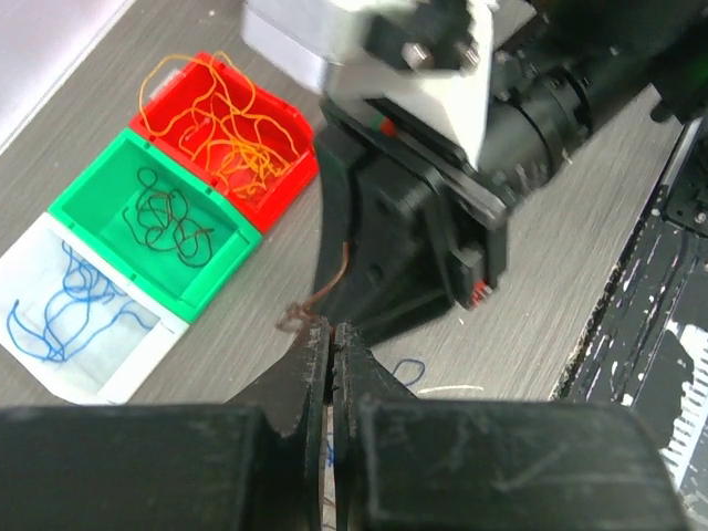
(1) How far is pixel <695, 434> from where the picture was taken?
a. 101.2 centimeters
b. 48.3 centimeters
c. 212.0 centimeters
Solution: b
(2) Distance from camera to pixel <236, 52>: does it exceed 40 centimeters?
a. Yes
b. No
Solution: a
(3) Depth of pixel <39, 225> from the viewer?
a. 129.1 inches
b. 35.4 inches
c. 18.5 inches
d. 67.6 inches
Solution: c
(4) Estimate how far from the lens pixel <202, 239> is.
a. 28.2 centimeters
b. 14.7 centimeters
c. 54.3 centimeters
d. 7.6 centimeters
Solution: c
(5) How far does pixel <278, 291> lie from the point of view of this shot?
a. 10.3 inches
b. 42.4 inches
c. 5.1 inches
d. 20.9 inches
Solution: d
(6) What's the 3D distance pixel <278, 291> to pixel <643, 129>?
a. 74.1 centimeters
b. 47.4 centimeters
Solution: b
